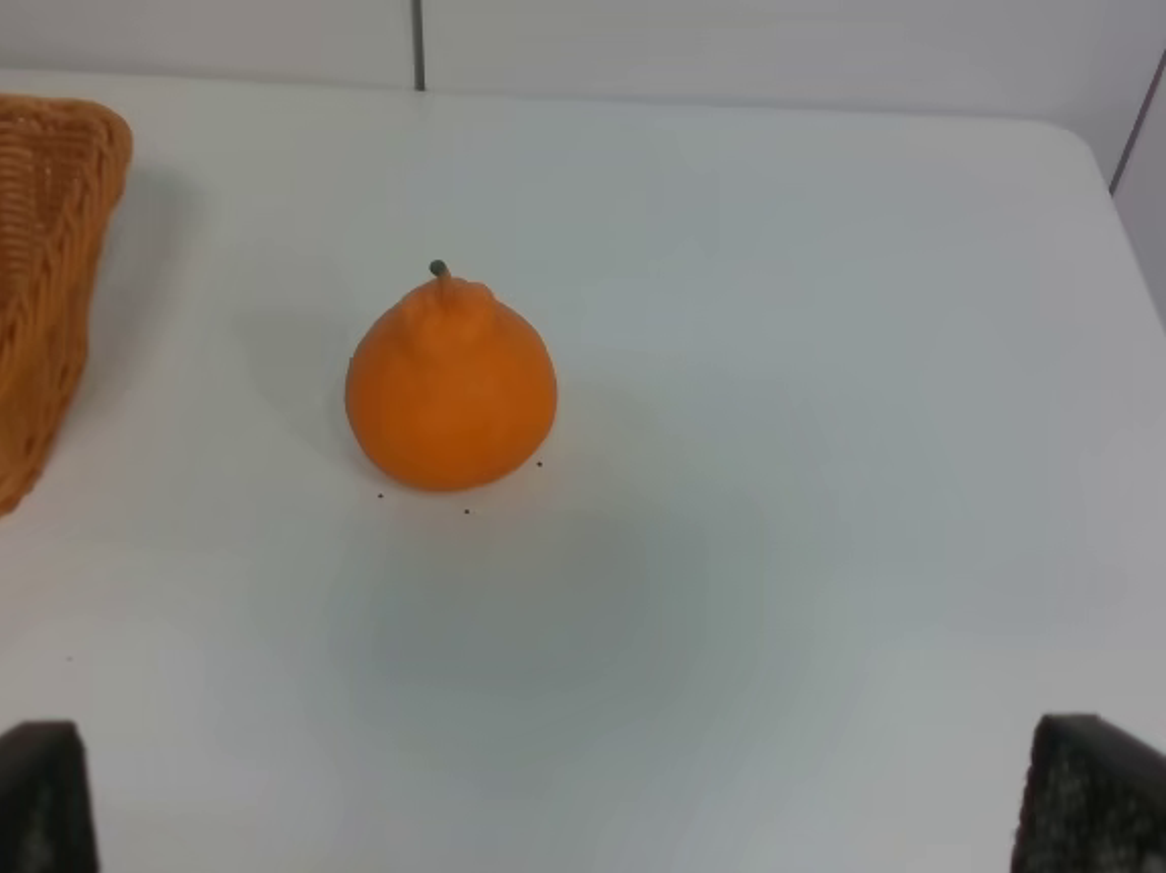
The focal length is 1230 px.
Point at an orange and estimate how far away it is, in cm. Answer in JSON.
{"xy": [449, 380], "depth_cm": 46.5}
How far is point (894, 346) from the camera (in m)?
0.56
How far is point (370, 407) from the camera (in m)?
0.47
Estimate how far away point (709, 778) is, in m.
0.42
